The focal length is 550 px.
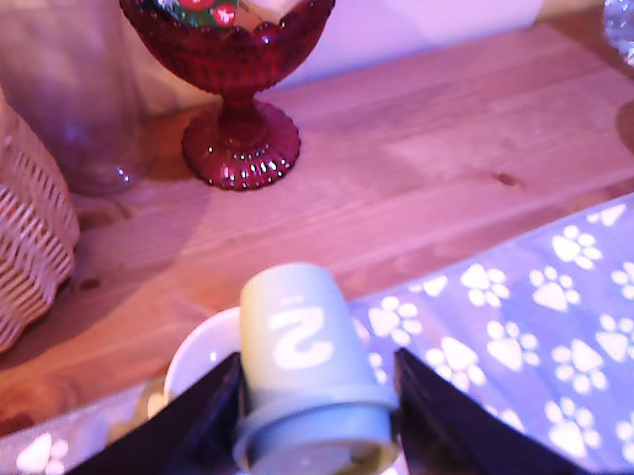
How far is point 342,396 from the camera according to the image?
0.334 ft

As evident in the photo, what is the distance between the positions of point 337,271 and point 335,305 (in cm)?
24.8

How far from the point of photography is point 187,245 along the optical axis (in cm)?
38.2

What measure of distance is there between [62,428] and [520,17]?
51.0 cm

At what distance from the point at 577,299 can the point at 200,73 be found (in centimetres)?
27.9

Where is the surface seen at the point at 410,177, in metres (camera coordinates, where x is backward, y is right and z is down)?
(-0.428, 0.071, -0.046)

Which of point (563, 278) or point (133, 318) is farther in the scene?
point (563, 278)

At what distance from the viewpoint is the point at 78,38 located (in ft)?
1.177

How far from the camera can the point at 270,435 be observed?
0.335 ft

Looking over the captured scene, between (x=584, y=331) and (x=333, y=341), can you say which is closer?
(x=333, y=341)

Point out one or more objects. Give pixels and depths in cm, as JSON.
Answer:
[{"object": "coffee capsule", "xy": [302, 357], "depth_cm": 11.2}]

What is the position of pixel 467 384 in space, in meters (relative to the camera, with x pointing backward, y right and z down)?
(-0.337, 0.090, 0.088)

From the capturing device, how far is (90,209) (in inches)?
15.51

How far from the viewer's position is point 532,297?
1.221 feet

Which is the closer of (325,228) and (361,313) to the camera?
(361,313)

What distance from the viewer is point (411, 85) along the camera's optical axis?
1.595 feet

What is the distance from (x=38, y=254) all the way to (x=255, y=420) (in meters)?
0.242

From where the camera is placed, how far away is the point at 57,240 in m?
0.311
